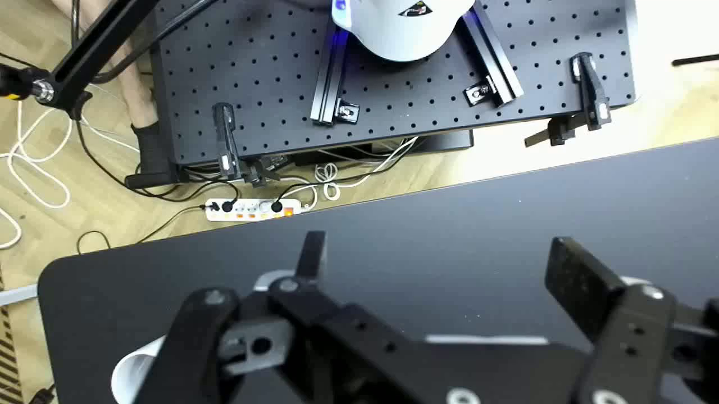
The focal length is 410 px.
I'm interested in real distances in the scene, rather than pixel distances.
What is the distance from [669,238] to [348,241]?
487 mm

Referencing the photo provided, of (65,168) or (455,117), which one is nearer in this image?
(455,117)

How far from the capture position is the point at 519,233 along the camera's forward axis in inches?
24.72

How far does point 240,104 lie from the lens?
2.071 ft

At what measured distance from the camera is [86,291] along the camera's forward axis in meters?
0.641

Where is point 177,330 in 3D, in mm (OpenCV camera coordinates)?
(-42, 29, 95)

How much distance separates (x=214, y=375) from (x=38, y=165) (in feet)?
5.895

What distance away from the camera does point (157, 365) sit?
0.085 m

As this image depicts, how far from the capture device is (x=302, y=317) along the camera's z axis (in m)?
0.101

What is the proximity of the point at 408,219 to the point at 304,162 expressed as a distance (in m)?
0.722

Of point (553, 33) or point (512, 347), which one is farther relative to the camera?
point (553, 33)

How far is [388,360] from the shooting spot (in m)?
0.081

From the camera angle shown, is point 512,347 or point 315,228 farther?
point 315,228

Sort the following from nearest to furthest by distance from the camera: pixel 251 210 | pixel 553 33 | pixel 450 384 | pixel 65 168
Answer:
pixel 450 384, pixel 553 33, pixel 251 210, pixel 65 168

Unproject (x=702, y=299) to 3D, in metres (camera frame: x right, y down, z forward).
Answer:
(0.517, 0.144, 0.625)

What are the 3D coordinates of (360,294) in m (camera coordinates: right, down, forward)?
(-0.001, 0.139, 0.633)

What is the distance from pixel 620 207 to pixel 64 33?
5.636ft

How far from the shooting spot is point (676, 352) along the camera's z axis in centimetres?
11.5

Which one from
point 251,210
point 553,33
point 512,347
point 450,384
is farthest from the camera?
point 251,210

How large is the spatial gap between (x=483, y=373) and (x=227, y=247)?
0.598 m

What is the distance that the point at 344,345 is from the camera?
8.6 cm

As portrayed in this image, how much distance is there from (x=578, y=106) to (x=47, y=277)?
854 mm

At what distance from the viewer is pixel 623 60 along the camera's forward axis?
24.13 inches
